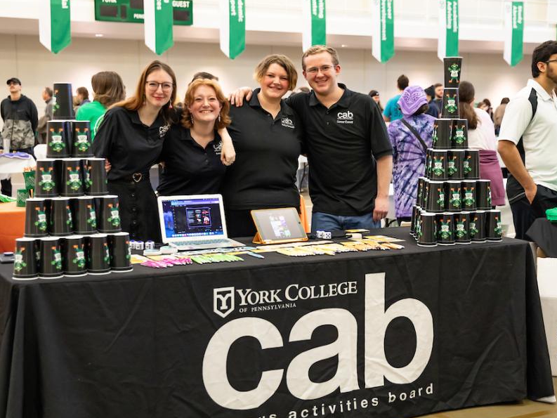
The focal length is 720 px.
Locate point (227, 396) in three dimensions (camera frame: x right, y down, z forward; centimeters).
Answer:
(-19, 69, 264)

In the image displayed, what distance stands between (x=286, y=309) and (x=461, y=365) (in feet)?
2.95

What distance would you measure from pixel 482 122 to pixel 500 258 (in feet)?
9.15

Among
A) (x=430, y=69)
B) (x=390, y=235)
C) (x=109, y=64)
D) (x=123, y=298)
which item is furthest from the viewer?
(x=430, y=69)

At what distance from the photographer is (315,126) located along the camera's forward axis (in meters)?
3.65

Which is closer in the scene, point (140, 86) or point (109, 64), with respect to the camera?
point (140, 86)

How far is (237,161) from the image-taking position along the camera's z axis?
3436 millimetres

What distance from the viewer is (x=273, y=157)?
135 inches

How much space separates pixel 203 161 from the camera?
3.37m

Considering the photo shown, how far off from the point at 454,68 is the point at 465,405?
1.48 meters

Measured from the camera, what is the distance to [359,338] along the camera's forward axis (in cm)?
289

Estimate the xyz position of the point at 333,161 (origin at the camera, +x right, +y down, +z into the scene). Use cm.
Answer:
(28, -24, 366)

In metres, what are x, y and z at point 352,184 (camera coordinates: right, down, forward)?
(0.38, -0.12, 3.67)

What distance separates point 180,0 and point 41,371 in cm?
1329

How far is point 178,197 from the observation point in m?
3.06

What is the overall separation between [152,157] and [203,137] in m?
0.26

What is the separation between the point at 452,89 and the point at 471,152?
291 millimetres

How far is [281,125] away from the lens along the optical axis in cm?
351

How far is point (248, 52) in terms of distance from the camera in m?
17.9

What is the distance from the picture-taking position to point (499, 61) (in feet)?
69.6

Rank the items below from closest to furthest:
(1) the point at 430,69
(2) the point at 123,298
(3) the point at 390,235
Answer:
(2) the point at 123,298 → (3) the point at 390,235 → (1) the point at 430,69

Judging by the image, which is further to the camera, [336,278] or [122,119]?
[122,119]
